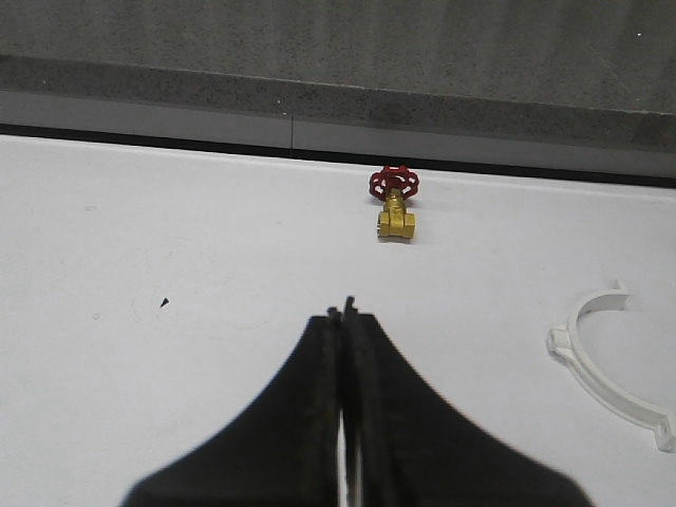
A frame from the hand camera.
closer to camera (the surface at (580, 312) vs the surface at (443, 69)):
surface at (580, 312)
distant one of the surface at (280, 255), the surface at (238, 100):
surface at (238, 100)
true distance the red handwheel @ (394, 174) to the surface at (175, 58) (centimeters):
25.7
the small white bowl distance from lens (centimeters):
not in frame
